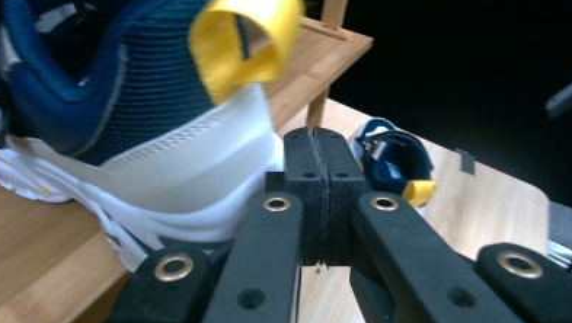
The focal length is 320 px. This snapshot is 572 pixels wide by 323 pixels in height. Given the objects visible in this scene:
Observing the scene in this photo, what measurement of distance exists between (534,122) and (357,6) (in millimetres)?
613

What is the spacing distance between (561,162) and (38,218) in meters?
1.18

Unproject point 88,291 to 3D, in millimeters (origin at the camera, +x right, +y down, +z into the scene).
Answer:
(-80, 53, 127)

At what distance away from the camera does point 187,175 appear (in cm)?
10.0

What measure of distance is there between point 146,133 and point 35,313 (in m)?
0.09

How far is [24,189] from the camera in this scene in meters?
0.16

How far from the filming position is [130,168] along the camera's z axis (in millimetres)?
99

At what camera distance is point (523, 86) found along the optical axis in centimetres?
84.9

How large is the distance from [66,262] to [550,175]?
1196mm

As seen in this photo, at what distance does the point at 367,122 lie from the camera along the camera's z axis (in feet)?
1.52

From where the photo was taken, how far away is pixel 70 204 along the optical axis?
0.16m

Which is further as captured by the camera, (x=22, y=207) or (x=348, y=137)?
(x=348, y=137)

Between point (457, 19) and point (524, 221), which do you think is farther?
point (457, 19)

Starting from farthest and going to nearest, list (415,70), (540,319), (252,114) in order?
(415,70) > (252,114) > (540,319)

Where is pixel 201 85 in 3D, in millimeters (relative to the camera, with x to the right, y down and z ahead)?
(-24, -21, 88)

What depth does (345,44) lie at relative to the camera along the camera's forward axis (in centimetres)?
31.1

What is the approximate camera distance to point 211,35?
8.2 cm

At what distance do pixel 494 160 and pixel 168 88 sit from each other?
3.781ft

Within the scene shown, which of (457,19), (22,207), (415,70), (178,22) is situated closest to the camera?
(178,22)

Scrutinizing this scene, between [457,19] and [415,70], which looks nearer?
[457,19]

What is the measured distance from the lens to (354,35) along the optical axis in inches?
12.89

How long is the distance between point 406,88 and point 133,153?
1.05 metres

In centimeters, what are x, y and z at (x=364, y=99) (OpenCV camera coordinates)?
(28.0, -22.0, 111.8)
